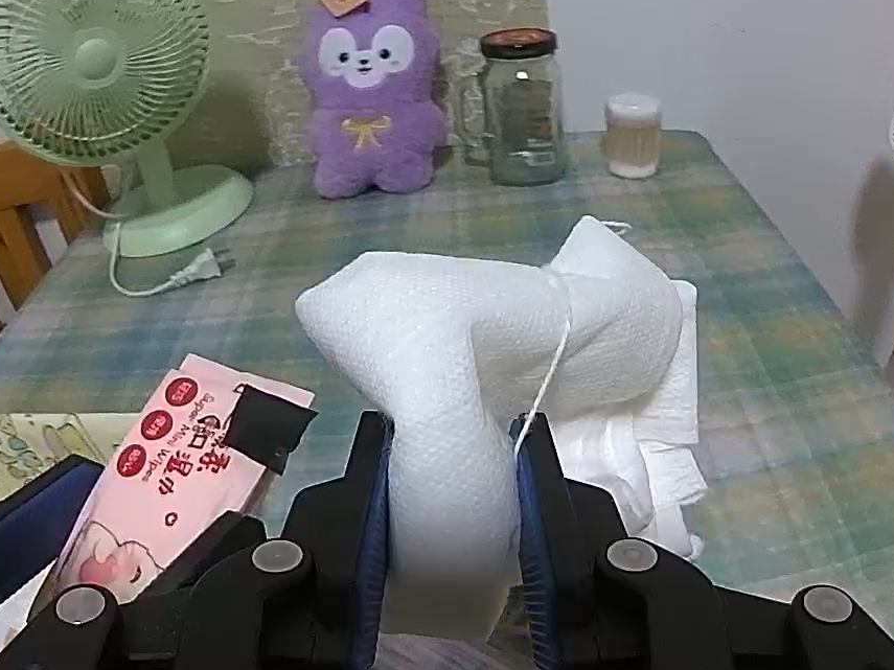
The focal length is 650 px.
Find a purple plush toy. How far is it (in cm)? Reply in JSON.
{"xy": [366, 63], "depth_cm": 58.6}
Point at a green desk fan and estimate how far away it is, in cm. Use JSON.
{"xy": [93, 30], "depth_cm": 43.5}
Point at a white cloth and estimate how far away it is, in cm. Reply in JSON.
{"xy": [448, 346], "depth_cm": 10.4}
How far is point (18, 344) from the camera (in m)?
0.483
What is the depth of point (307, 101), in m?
0.691
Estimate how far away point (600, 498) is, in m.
0.096
